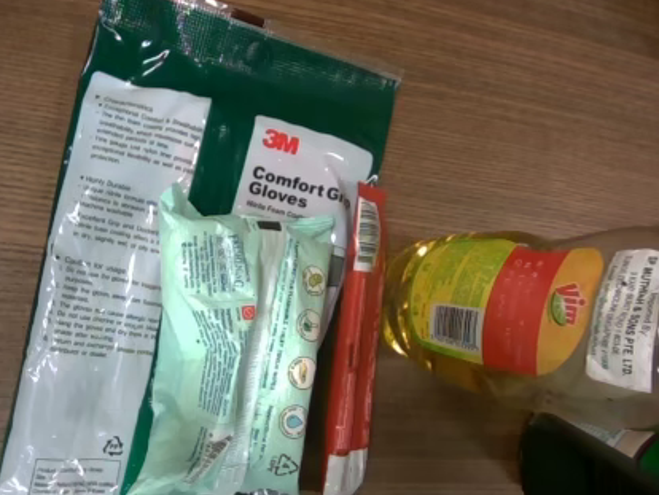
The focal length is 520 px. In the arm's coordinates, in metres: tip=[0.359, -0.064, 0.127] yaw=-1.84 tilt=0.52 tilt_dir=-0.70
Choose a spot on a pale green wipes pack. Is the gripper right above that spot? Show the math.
Pale green wipes pack: pixel (237, 358)
Going straight down, the gripper lands at: (188, 354)
Offset right in the image ≈ 0.017 m
Offset up in the image ≈ -0.001 m
Image right, in the arm's axes = (cos(yaw), sin(yaw)) = (cos(-1.84), sin(-1.84)) = (-0.266, -0.964)
Image up, in the arm's axes = (-sin(yaw), cos(yaw)) = (0.964, -0.266)
Move = offset right * image right + offset up * image up = 0.017 * (-0.266, -0.964) + (-0.001) * (0.964, -0.266) = (-0.005, -0.016) m
Target = tip + move = (0.359, -0.064) + (-0.005, -0.016) = (0.354, -0.080) m
Length of the move = sqrt((-0.005)^2 + (-0.016)^2) = 0.017 m
Lined up (within 0.02 m)? 0.017 < 0.02, so yes
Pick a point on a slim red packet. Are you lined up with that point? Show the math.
Slim red packet: pixel (349, 358)
Going straight down, the gripper lands at: (188, 354)
Offset right in the image ≈ 0.074 m
Offset up in the image ≈ -0.008 m
Image right, in the arm's axes = (cos(yaw), sin(yaw)) = (cos(-1.84), sin(-1.84)) = (-0.266, -0.964)
Image up, in the arm's axes = (-sin(yaw), cos(yaw)) = (0.964, -0.266)
Move = offset right * image right + offset up * image up = 0.074 * (-0.266, -0.964) + (-0.008) * (0.964, -0.266) = (-0.027, -0.069) m
Target = tip + move = (0.359, -0.064) + (-0.027, -0.069) = (0.332, -0.133) m
Length of the move = sqrt((-0.027)^2 + (-0.069)^2) = 0.074 m
Lined up (within 0.02 m)? 0.074 >= 0.02, so no
